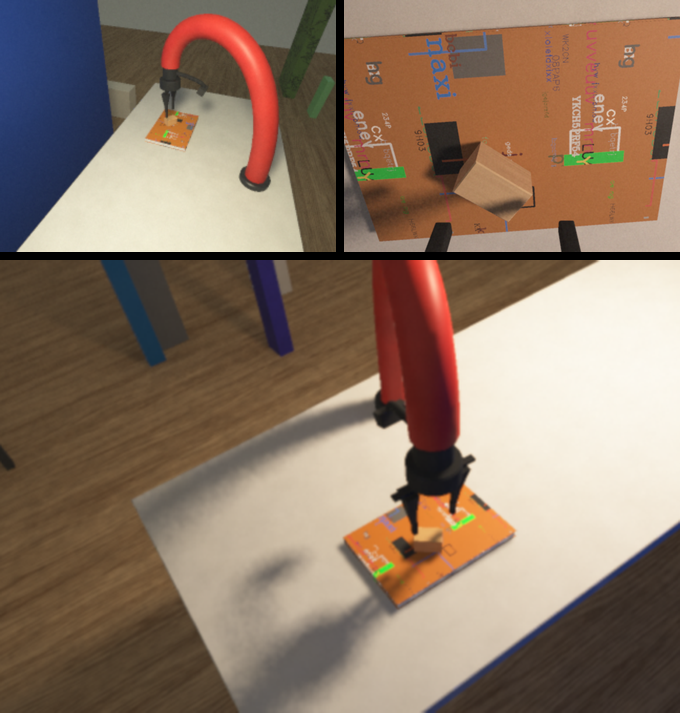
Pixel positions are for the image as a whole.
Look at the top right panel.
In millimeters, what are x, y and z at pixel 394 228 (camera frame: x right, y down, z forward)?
(-91, 79, 215)

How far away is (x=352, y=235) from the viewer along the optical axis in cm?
23.7

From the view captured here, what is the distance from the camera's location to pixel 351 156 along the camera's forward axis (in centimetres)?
19.2

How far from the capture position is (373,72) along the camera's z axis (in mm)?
169

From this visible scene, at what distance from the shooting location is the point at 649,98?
0.566 ft

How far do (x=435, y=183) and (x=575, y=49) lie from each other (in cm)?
13.4

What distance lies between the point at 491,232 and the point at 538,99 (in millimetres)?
115

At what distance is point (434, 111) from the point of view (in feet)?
0.58

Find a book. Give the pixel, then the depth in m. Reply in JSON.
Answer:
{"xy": [515, 104], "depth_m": 0.176}

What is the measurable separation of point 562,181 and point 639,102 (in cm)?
7.7

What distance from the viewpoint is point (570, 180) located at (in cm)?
19.7

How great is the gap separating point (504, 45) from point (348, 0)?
0.317 feet

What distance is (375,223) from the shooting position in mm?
214

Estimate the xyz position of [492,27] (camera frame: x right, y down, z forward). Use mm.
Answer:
(-12, -62, 171)

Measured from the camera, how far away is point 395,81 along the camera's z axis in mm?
171

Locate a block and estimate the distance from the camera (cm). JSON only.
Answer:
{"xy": [494, 182], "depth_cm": 16.6}
